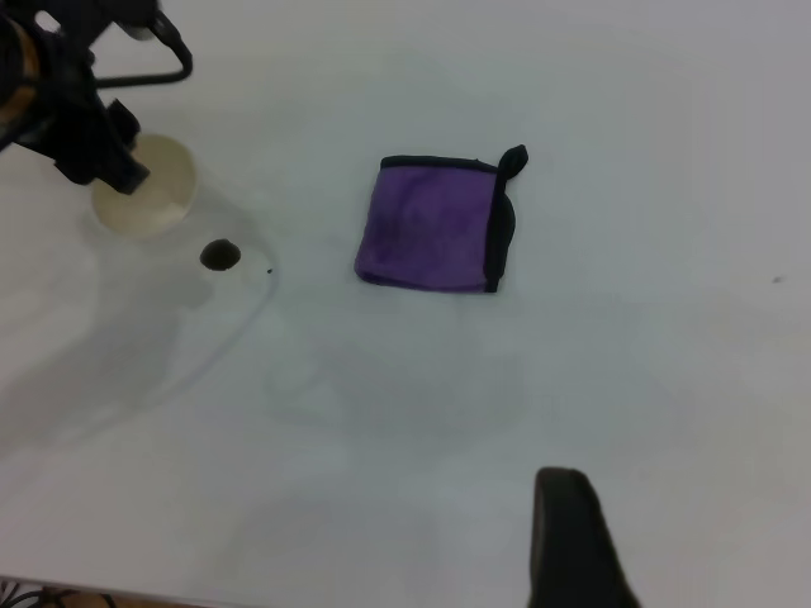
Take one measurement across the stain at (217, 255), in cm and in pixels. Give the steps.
Physical size ~ 3.1 cm
Endpoints: (200, 255), (240, 255)
Size in the image = 240 - 200 = 40 px
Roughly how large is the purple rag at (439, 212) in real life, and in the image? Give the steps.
Physical size ~ 11.4 cm
Endpoints: (371, 199), (513, 227)
Size in the image = sqrt((513 - 371)**2 + (227 - 199)**2) = 145 px
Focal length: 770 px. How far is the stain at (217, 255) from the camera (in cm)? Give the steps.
Distance = focal length * physical size / size in the image = 770 * 3.1 / 40 = 59.7 cm
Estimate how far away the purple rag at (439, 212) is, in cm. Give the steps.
Distance = focal length * physical size / size in the image = 770 * 11.4 / 145 = 60.5 cm
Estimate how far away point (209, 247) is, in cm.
61.0
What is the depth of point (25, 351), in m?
0.571
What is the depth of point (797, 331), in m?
0.530
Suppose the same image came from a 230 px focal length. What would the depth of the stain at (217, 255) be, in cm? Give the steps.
Distance = focal length * physical size / size in the image = 230 * 3.1 / 40 = 17.8 cm
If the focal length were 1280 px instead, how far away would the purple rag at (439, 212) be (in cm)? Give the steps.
Distance = focal length * physical size / size in the image = 1280 * 11.4 / 145 = 100.6 cm
